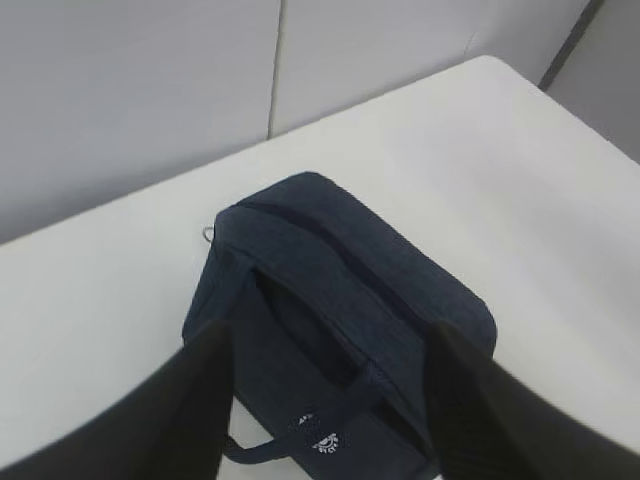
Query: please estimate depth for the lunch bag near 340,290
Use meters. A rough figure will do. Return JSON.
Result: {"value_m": 0.31}
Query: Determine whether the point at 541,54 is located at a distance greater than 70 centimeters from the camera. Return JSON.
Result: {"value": true}
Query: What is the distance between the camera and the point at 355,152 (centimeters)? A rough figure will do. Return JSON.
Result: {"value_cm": 63}
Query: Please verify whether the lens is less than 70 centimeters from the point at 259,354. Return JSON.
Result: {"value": true}
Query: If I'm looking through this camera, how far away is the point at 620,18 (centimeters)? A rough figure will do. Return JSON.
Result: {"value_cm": 86}
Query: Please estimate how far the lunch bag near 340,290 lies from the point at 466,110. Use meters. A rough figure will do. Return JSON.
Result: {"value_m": 0.51}
